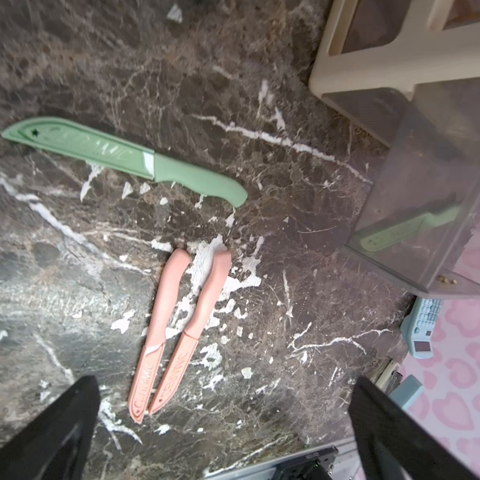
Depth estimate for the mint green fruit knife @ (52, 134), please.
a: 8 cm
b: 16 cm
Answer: b: 16 cm
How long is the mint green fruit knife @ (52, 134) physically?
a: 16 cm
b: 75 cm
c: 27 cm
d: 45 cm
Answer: a: 16 cm
